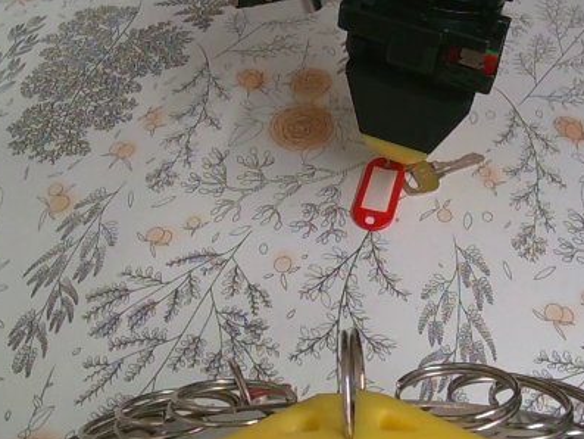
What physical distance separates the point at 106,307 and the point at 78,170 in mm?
95

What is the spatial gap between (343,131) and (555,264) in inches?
5.57

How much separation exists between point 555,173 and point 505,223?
0.05m

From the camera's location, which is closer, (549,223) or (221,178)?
(549,223)

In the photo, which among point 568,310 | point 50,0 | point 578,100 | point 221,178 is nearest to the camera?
point 568,310

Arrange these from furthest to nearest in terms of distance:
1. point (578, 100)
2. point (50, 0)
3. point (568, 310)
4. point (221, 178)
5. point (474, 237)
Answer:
1. point (50, 0)
2. point (578, 100)
3. point (221, 178)
4. point (474, 237)
5. point (568, 310)

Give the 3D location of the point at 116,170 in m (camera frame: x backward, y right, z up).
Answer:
(-0.335, -0.099, 0.028)

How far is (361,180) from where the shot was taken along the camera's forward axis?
31.9 centimetres

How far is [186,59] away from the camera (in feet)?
1.28

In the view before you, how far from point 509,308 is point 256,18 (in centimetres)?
27.3

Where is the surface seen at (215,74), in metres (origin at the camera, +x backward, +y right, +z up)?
(-0.380, -0.050, 0.095)

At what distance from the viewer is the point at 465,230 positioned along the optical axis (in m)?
0.29

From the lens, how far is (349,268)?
285 mm

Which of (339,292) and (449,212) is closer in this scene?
(339,292)

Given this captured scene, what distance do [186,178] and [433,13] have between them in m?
0.17

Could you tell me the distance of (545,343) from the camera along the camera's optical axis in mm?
254

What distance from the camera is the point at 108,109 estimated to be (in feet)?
1.20

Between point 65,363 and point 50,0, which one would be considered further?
point 50,0

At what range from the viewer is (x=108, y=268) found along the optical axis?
0.29 metres

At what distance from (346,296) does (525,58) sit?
21.9cm

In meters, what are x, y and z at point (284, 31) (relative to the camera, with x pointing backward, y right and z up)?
(-0.404, -0.005, 0.132)

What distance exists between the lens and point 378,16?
8.61 inches

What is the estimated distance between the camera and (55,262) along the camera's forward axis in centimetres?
29.9
